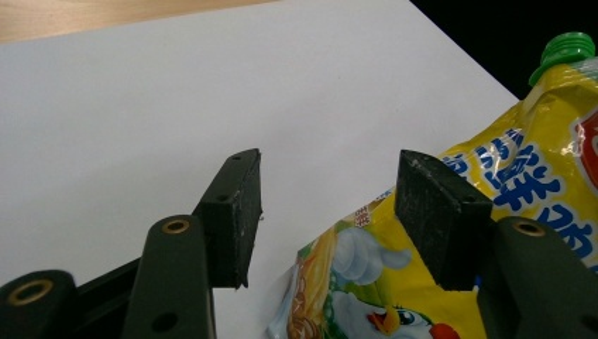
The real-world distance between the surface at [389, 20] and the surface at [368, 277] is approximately 18 inches.
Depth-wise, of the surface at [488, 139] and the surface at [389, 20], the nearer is the surface at [488, 139].
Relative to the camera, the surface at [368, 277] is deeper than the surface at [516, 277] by 3 inches.
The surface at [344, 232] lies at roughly 6 inches from the camera.
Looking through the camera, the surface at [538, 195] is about 4 inches away.
